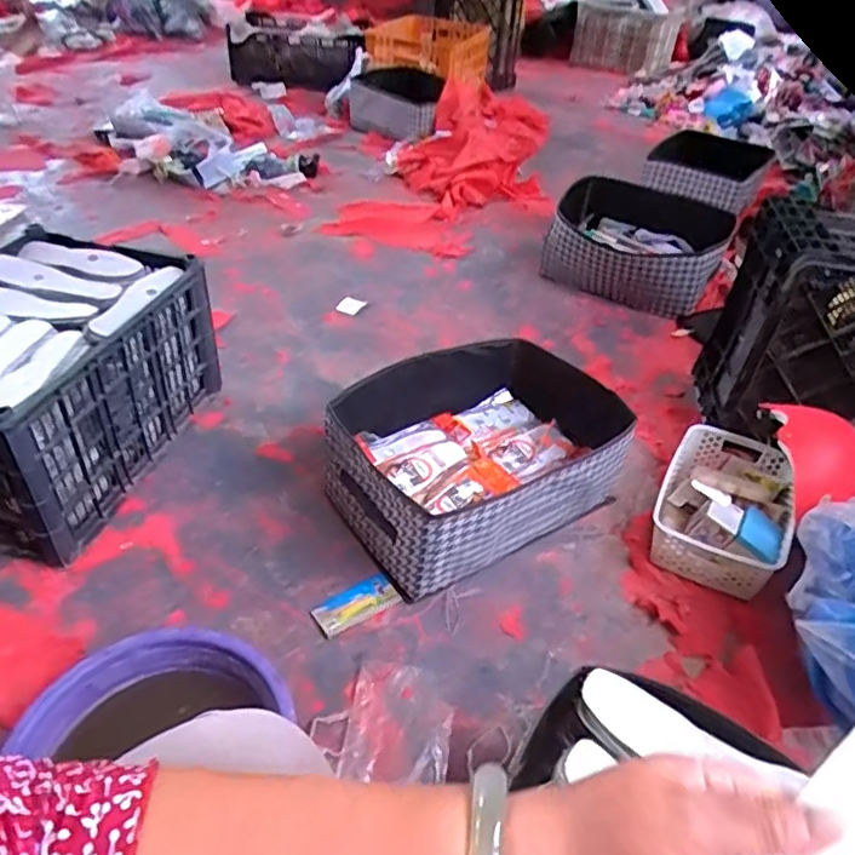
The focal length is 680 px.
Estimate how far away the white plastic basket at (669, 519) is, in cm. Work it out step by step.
Edge pixels: (752, 439), (700, 585)
Physical span ≈ 25.4 cm
Span in pixels = √((752 - 700)² + (585 - 439)²) = 155 px
Depth = focal length × physical span / span in pixels = 680 × 25.4 / 155 = 111.4 cm
